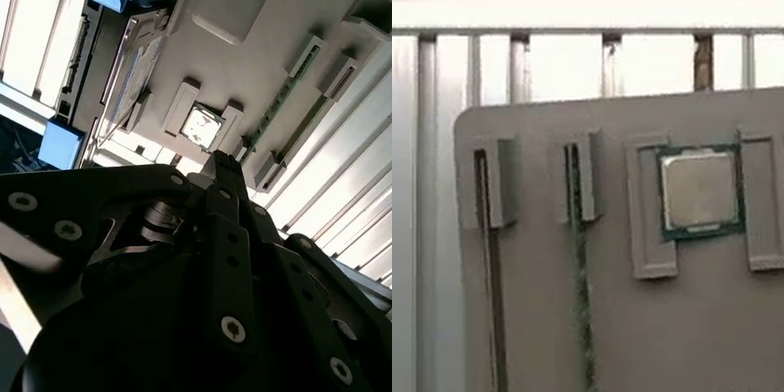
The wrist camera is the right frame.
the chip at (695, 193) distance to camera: 32 cm
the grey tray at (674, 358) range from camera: 34 cm
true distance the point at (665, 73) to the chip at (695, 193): 6 cm
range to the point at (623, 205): 34 cm
